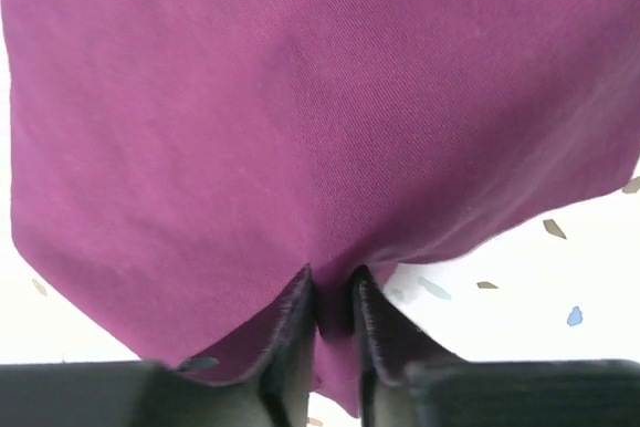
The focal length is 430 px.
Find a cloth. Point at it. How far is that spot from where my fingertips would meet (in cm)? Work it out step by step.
Where the fingertips would meet: pixel (337, 270), depth ≈ 14.8 cm
Cloth: pixel (247, 106), depth ≈ 14.9 cm
Ahead = object depth − fingertip depth = 14.9 − 14.8 = 0.1 cm
Right of the fingertips ≈ -3.1 cm
Down from the fingertips ≈ -5.6 cm
Total distance = √(ahead² + right² + down²) = √(0.1² + (-3.1)² + (-5.6)²) = 6.4 cm
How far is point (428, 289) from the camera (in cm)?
22.1
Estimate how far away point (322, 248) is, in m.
0.131
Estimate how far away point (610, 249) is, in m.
0.185
